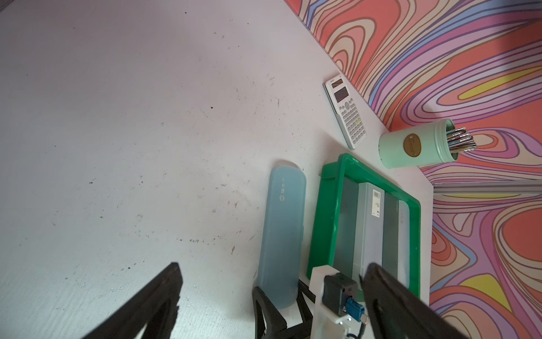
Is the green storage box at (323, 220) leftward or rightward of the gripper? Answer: Right
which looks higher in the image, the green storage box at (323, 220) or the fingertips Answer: The green storage box at (323, 220)
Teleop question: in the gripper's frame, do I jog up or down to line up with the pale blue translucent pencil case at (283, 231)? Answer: Down
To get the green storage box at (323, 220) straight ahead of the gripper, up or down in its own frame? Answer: Down
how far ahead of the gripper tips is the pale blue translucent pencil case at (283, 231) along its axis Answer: About 7.1 inches
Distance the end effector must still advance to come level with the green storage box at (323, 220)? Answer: About 8.6 inches
